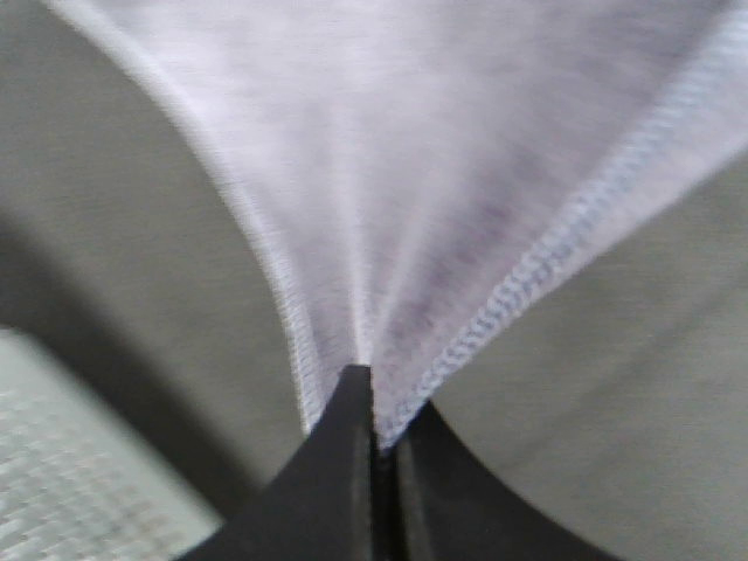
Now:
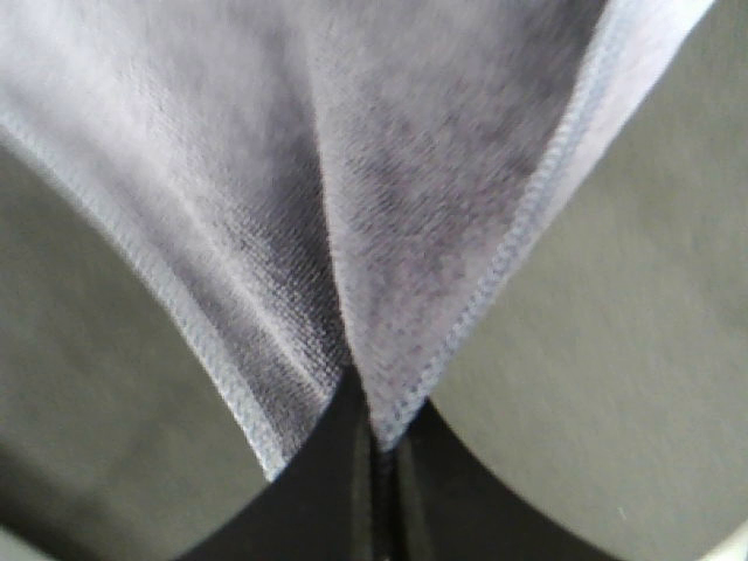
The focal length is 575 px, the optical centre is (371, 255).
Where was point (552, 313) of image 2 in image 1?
out of view
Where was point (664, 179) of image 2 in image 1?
out of view
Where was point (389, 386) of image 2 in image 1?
moved
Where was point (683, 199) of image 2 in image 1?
out of view
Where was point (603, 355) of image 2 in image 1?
out of view
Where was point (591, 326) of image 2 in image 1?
out of view
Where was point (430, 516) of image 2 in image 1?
on the gripper
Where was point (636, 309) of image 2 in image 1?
out of view
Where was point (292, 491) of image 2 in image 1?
on the gripper
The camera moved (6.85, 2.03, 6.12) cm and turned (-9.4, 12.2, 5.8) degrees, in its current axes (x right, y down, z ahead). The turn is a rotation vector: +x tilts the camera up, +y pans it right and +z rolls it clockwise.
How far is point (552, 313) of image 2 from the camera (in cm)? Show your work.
Match in image 1: out of view, so can't triangulate
Depth ≈ 22.8 cm
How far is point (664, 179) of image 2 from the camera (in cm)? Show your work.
Match in image 1: out of view, so can't triangulate
Depth ≈ 20.9 cm
